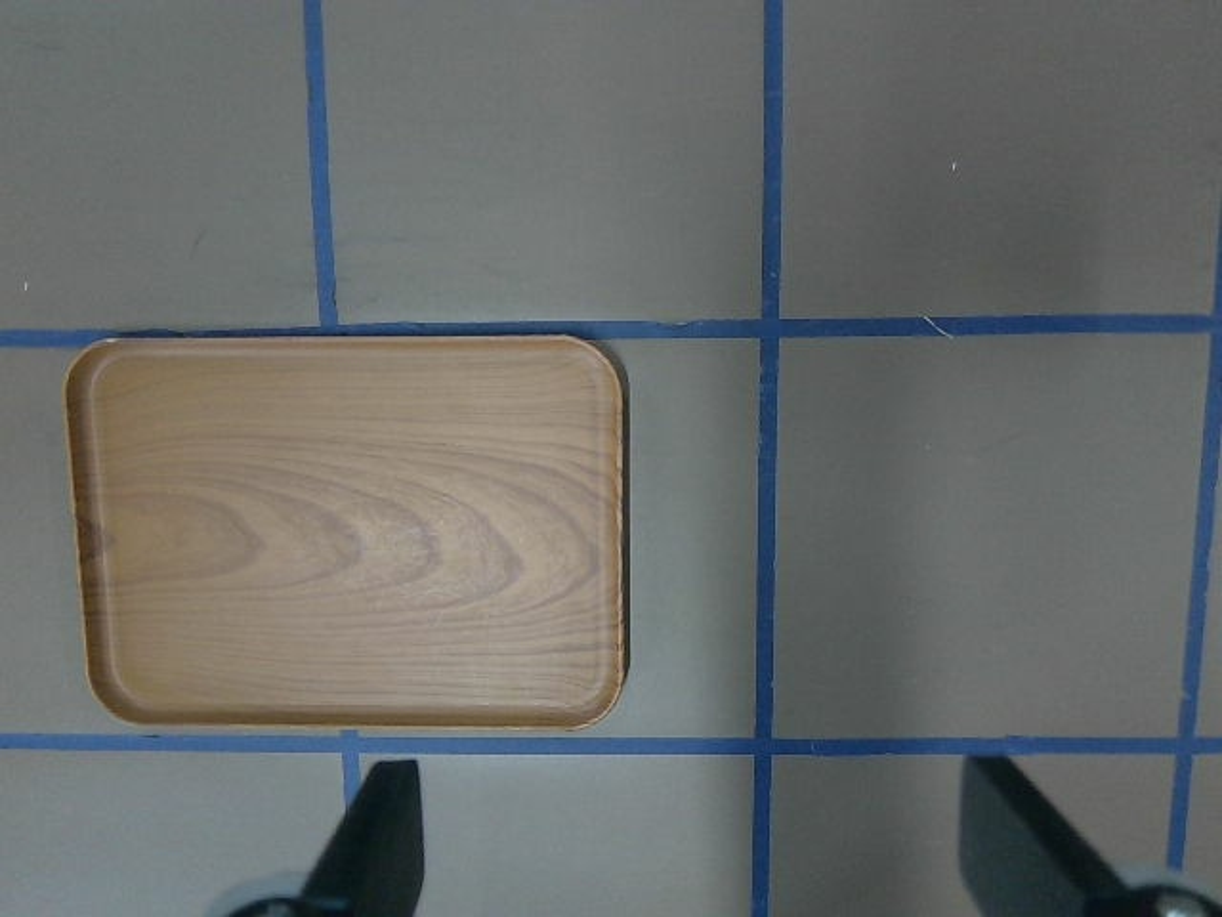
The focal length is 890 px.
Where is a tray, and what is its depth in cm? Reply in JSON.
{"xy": [337, 530], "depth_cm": 50.5}
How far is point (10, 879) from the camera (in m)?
0.540
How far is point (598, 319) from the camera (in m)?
0.487
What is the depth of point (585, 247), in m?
0.482
